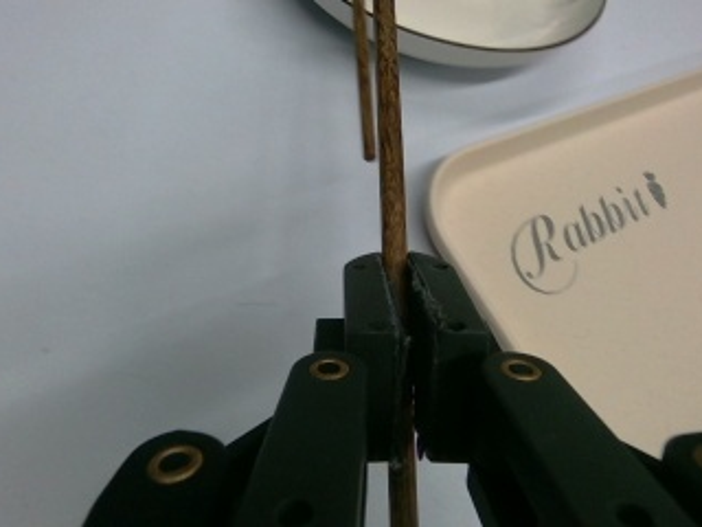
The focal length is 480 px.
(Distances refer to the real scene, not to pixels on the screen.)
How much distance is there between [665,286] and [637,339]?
34mm

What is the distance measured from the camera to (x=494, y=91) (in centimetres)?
24.2

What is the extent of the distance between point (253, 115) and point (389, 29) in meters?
0.094

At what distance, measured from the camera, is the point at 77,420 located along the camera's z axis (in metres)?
0.141

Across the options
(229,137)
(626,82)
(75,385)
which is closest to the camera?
(75,385)

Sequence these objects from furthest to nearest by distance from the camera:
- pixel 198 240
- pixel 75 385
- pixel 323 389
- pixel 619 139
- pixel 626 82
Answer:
pixel 626 82
pixel 619 139
pixel 198 240
pixel 75 385
pixel 323 389

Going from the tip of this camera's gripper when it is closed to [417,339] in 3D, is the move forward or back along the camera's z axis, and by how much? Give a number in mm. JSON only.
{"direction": "back", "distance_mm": 28}

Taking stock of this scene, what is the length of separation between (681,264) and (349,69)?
177 mm

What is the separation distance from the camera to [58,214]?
0.167 m

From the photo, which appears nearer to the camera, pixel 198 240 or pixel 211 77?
pixel 198 240

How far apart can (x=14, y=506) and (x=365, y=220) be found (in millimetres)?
142

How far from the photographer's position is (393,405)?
7.6 centimetres

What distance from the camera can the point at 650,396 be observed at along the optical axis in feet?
0.589

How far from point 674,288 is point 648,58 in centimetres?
16.5

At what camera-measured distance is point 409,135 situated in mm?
217

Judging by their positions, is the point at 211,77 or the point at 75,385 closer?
the point at 75,385

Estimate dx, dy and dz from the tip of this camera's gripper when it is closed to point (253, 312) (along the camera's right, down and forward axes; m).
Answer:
(-0.044, 0.010, 0.052)

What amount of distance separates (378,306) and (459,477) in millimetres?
100

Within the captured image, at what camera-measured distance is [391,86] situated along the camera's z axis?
11.4 centimetres

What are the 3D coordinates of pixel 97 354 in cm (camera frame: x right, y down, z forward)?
(-8.0, 2.9, 15.0)

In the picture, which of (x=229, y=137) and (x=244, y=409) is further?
(x=229, y=137)

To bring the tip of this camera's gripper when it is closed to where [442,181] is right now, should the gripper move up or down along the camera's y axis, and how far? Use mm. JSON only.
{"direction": "up", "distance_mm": 42}

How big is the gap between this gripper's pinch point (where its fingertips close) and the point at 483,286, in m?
0.082

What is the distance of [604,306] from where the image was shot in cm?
19.4

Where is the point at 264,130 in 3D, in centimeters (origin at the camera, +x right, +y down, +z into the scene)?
(-3.7, -5.6, 20.1)

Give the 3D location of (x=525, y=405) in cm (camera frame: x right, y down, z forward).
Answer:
(2.3, 1.9, 6.2)

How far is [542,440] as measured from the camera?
0.182 ft
